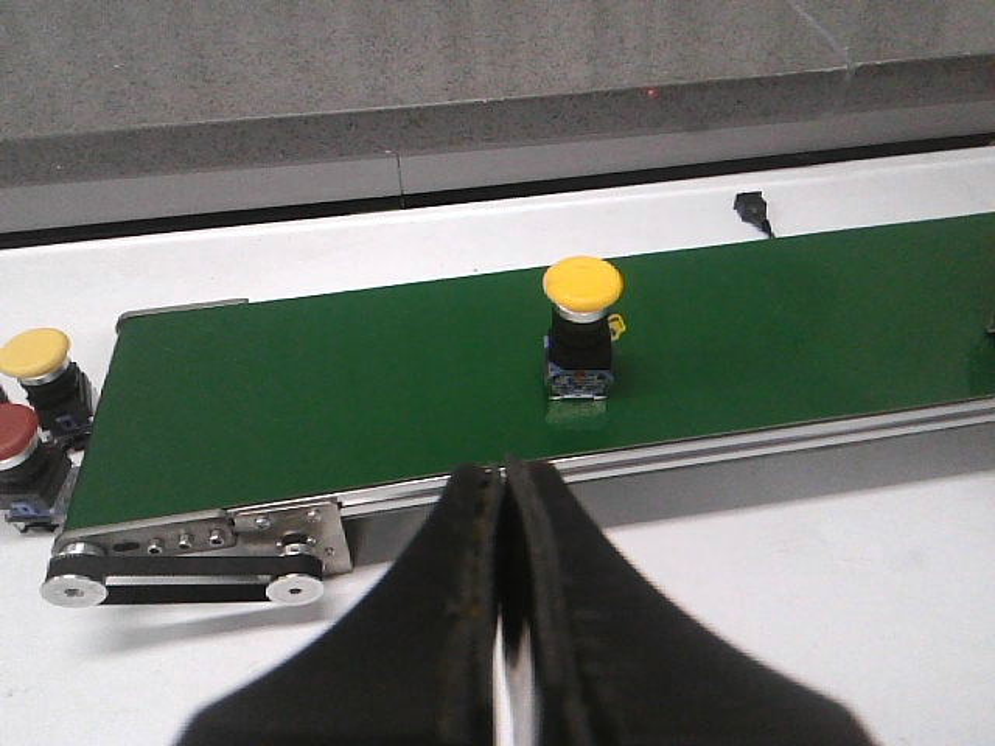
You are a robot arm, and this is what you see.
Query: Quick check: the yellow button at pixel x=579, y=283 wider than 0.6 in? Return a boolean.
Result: True
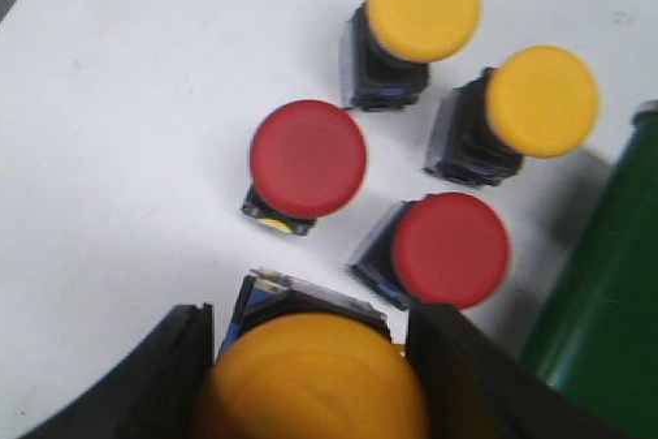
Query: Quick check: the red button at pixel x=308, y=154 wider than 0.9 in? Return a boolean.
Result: True
